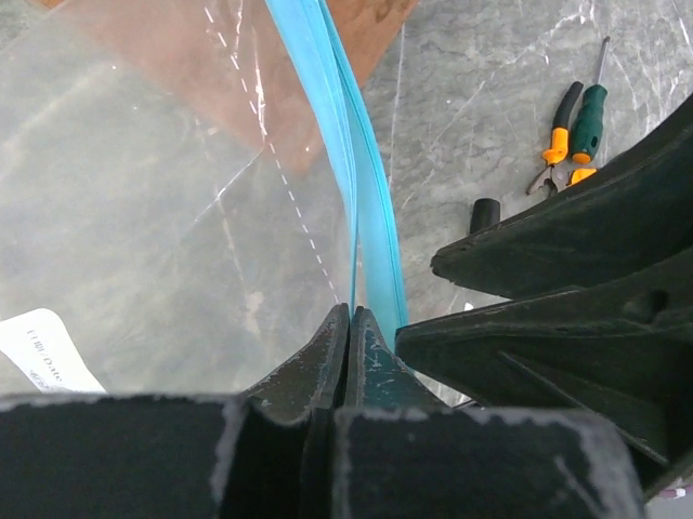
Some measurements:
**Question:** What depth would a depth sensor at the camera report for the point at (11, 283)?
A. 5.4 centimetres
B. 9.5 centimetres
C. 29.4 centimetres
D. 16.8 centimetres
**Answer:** C.

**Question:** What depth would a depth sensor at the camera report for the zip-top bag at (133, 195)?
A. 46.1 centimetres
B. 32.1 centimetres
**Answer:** B.

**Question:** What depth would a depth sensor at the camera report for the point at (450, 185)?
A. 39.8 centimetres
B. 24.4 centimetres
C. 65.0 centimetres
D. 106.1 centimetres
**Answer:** A.

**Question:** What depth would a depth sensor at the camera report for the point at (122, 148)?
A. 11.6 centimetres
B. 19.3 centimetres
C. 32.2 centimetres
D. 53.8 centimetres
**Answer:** C.

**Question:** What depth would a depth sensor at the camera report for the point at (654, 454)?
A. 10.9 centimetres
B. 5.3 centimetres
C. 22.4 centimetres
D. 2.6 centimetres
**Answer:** A.

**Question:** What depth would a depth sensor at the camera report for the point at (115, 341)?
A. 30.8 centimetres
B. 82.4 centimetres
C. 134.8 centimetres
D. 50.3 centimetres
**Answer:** A.

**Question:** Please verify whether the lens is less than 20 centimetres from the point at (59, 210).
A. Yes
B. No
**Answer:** B.

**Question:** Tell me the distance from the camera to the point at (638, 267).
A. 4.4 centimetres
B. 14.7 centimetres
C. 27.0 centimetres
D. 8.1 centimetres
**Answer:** B.

